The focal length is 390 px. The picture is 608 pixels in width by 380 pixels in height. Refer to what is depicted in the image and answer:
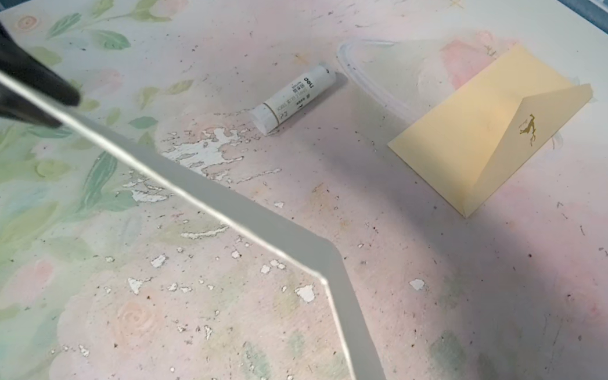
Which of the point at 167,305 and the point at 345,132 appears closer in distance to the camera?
the point at 167,305

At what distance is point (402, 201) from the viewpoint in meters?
0.366

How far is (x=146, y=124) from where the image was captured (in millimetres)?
462

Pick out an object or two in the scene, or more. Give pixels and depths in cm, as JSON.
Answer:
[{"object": "white glue stick", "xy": [294, 98], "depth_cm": 42.4}, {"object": "pale-yellow envelope", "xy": [482, 136], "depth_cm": 38.9}]

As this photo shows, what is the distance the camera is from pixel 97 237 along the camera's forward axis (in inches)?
15.74

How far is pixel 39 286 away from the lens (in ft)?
1.263

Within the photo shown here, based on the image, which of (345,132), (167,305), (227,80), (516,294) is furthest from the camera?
(227,80)

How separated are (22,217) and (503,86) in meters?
0.493

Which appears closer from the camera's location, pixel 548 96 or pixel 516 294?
pixel 516 294

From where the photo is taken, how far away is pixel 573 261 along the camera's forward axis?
30.6 cm

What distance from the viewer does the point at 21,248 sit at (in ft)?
1.334

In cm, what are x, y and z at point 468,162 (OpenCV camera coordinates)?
(16.9, -2.6, 37.6)

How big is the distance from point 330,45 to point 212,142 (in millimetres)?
177

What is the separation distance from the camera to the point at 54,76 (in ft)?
0.336

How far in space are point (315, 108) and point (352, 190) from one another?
0.107 meters

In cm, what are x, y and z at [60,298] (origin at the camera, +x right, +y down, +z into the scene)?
(-19.1, 8.5, 37.5)

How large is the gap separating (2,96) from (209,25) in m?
0.472

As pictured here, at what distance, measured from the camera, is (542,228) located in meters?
0.327
